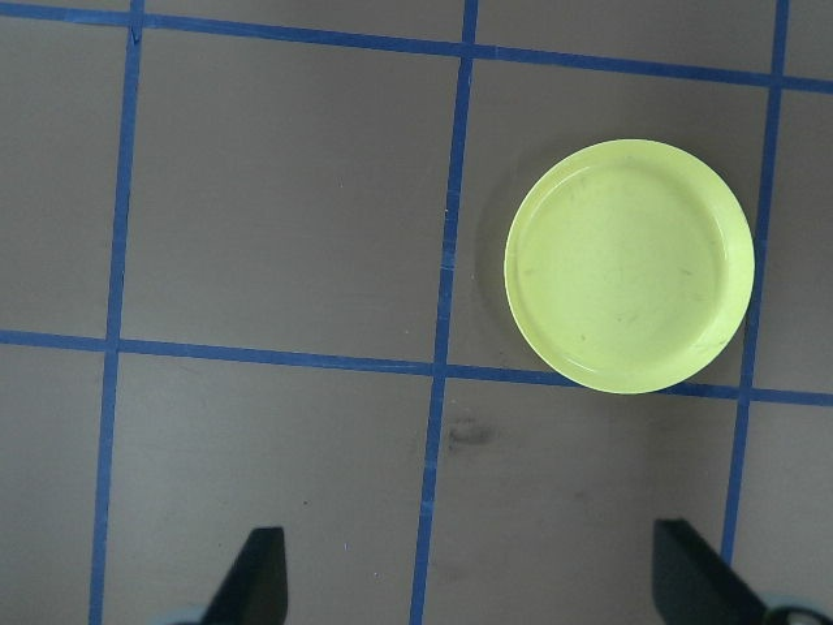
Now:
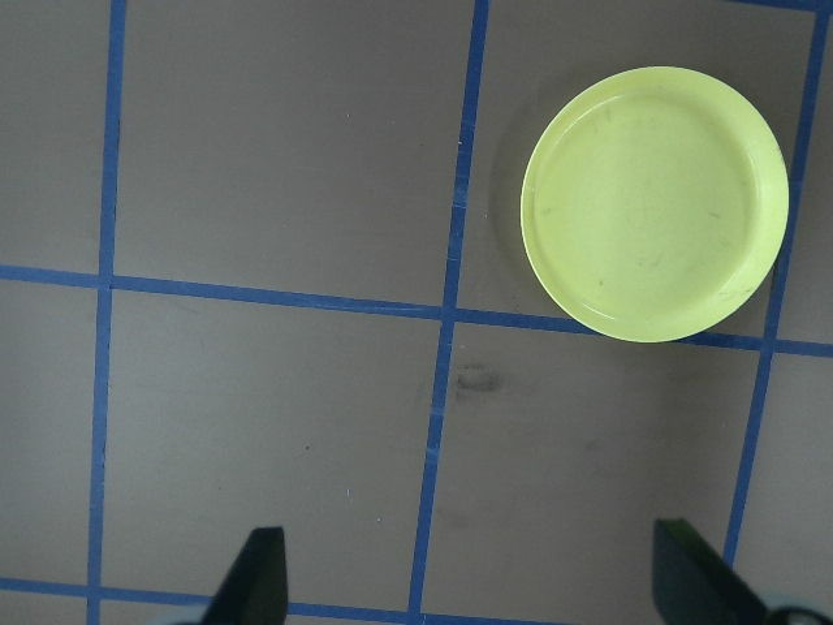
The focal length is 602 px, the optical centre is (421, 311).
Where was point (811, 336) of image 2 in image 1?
[785, 384]
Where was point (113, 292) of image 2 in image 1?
[120, 355]
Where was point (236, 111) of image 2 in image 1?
[238, 185]
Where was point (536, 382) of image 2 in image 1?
[525, 434]
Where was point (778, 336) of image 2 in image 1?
[754, 385]
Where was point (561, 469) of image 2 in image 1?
[552, 519]
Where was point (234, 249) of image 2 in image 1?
[236, 312]
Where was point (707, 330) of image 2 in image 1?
[685, 380]
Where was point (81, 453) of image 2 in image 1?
[84, 513]
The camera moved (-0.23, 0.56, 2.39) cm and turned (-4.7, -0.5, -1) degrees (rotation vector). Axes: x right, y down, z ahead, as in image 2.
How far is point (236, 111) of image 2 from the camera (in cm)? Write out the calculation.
Match in image 1: (238, 185)
Lens distortion: small
With the camera's turn undone = (238, 185) rotated by (4.7, 0.5, 1) degrees = (243, 130)
Parallax in y = 130 - 111 = 19 px
Pixels from centre = 130 - 311 = -181 px
Depth = (focal length * move down - pixels from centre * move ahead) / parallax = (602 * 0.56 - (-181) * 2.39) / 19 = (337.12 - (-432.59)) / 19 = 769.71 / 19 = 40.5 cm
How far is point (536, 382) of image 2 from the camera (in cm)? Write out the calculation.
Match in image 1: (525, 434)
Lens distortion: small
With the camera's turn undone = (525, 434) rotated by (4.7, 0.5, 1) degrees = (527, 385)
Parallax in x = 527 - 536 = -9 px, too small to triangulate
Estimated depth ≈ 44.3 cm
